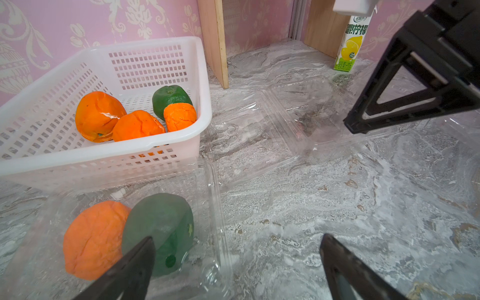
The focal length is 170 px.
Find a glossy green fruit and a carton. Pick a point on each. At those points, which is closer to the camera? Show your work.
Glossy green fruit: pixel (170, 97), depth ≈ 30.8 cm
Carton: pixel (350, 41), depth ≈ 43.2 cm
Compare the depths: 30.8 < 43.2
Closer: glossy green fruit
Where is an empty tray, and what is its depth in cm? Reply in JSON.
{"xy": [254, 134], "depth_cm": 32.2}
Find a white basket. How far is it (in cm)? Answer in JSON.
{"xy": [104, 153], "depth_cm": 15.6}
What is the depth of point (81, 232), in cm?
15.6
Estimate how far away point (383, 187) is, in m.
0.236
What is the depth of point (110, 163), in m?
0.190
